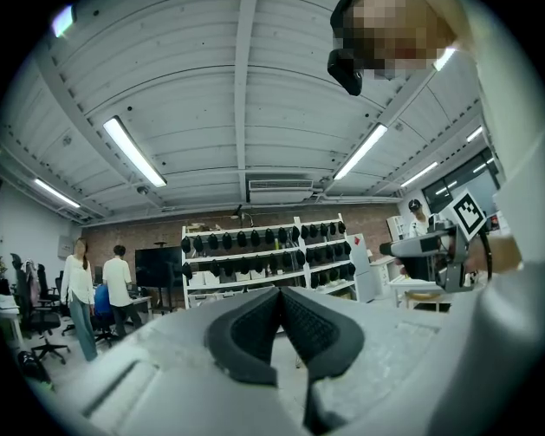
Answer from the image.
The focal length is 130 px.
Report the depth value at pixel [273, 147].
a) 1.86 meters
b) 3.70 meters
-> a
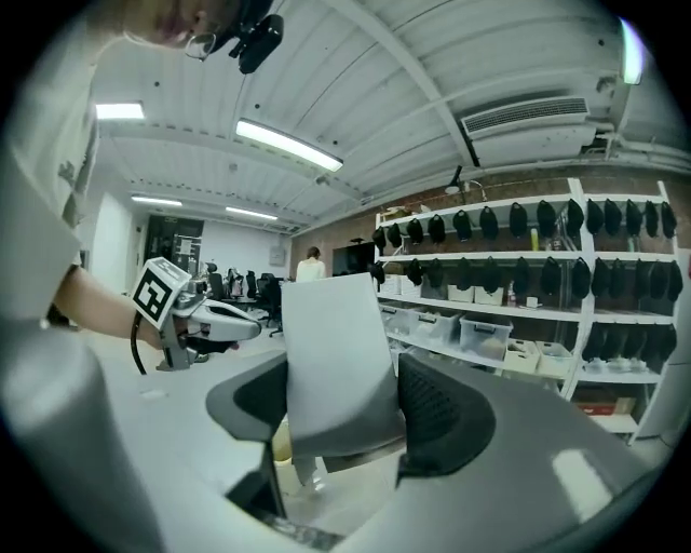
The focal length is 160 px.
Report the depth value at pixel [341, 232].
a) 3.57 meters
b) 6.22 meters
-> a
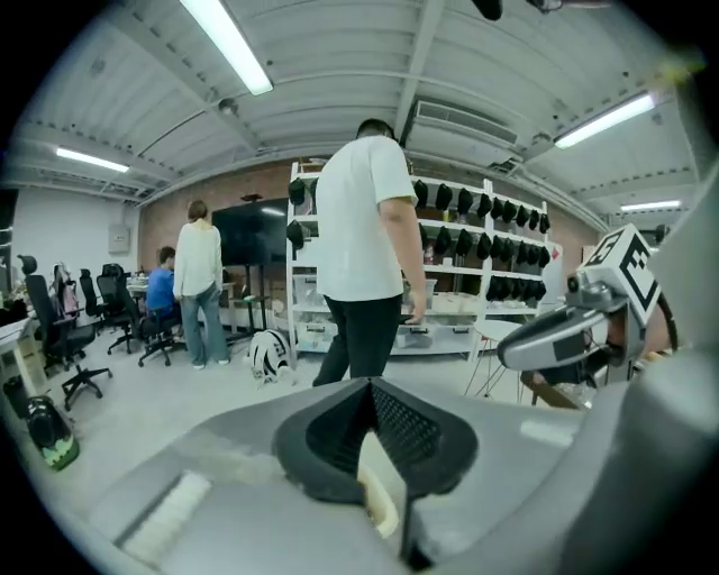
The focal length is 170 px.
Report the depth value at pixel [390, 375].
a) 4.65 meters
b) 8.19 meters
c) 1.50 meters
d) 2.65 meters
-> c
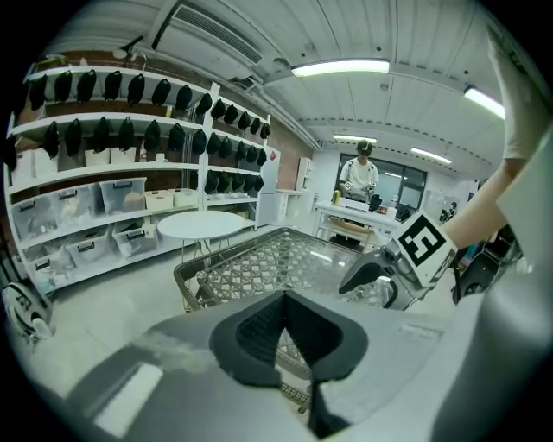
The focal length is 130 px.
Report the depth value at pixel [378, 260].
a) 0.19 meters
b) 0.30 meters
-> a
